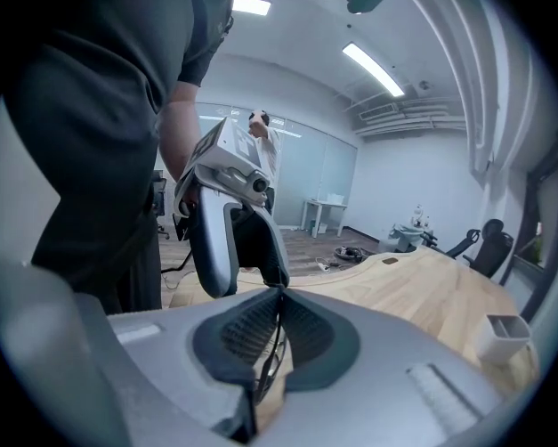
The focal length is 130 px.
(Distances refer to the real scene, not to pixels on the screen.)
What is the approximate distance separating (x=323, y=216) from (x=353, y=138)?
2.396 metres

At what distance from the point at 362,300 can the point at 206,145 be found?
0.399 meters

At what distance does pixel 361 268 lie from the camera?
0.393m

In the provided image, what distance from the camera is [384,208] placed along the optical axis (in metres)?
2.742

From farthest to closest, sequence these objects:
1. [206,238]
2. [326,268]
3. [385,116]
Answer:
[385,116]
[326,268]
[206,238]

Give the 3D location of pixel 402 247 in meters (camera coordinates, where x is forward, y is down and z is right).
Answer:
(2.233, 0.515, 2.639)

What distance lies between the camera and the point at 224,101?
1965mm

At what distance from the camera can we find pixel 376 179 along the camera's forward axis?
2893 millimetres

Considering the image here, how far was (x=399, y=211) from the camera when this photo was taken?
7.842ft

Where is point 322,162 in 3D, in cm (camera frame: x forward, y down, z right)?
(304.2, -150.4, 107.4)

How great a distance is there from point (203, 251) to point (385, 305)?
0.376 metres

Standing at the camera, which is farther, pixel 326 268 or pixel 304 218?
pixel 304 218

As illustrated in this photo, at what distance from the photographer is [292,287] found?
0.967 ft

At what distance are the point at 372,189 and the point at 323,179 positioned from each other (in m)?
1.344

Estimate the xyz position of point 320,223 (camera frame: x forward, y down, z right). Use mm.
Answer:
(3182, 13, 1020)

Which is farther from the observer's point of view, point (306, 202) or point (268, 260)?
point (306, 202)

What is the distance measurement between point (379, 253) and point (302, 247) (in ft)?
5.614

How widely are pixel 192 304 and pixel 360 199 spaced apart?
4.084m

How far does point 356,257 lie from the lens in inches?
76.39

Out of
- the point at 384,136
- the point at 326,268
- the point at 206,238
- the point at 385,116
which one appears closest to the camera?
the point at 206,238

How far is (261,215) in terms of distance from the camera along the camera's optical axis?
0.161 m

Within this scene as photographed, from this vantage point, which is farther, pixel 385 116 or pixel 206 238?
pixel 385 116

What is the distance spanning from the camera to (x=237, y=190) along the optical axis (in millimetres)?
148
